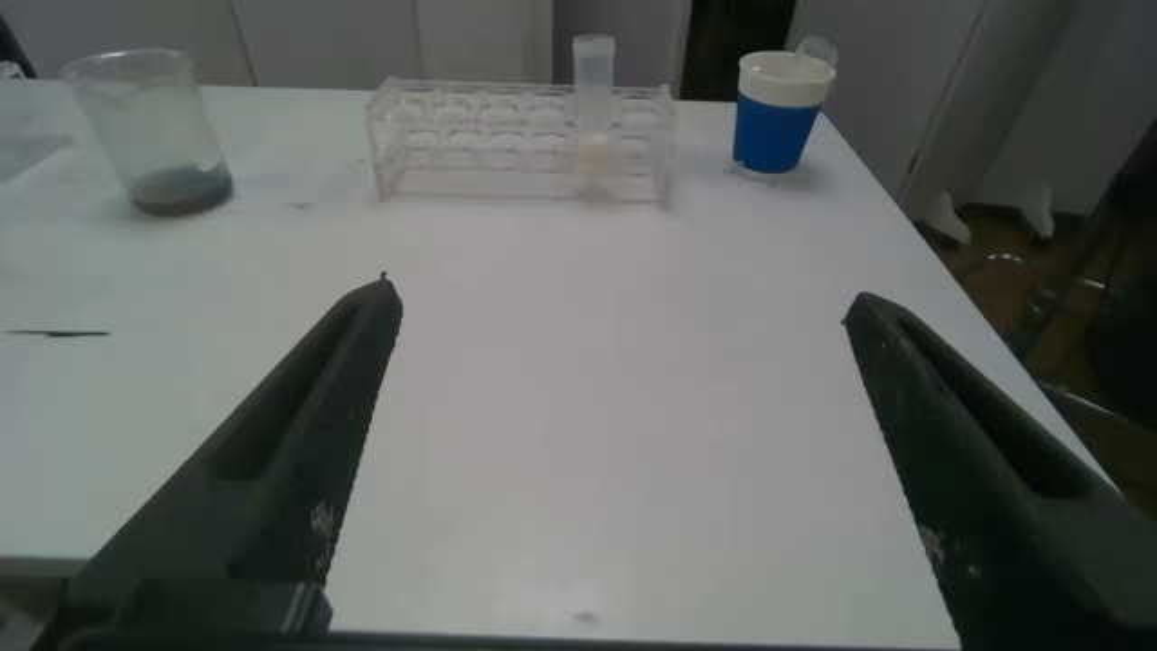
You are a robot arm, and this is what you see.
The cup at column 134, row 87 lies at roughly 0.390 m from the camera.
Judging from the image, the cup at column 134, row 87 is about 0.120 m long.
